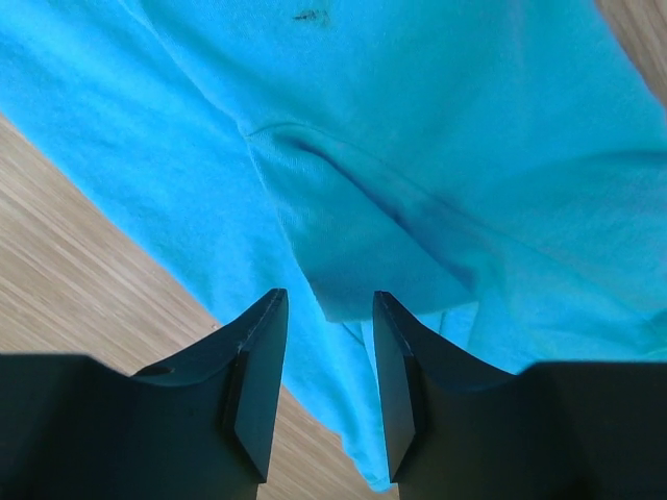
Estimate depth: point column 443, row 264.
a: 8.5 centimetres
b: 15.9 centimetres
c: 29.8 centimetres
b
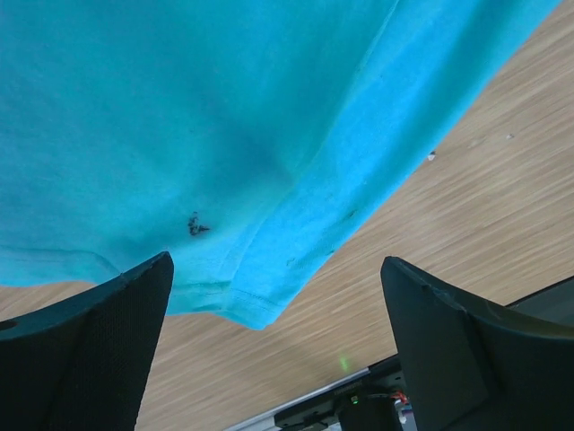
Estimate depth: point column 237, row 30.
a: 9.1 centimetres
b: 13.5 centimetres
b
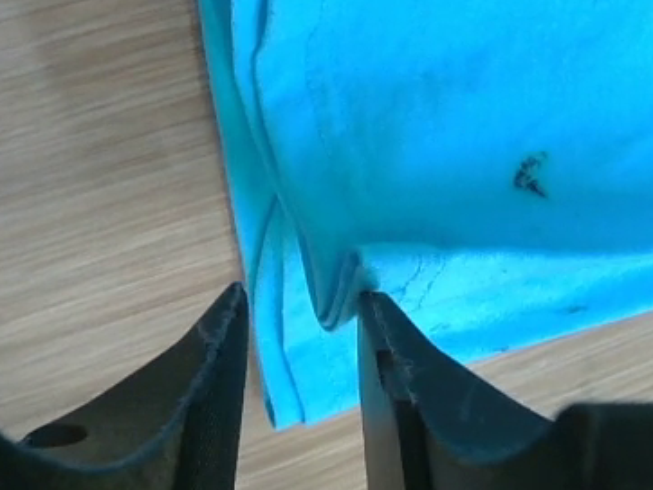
Estimate depth: point column 552, row 38.
a: 17.3 centimetres
b: 7.8 centimetres
c: 5.2 centimetres
d: 11.6 centimetres
a
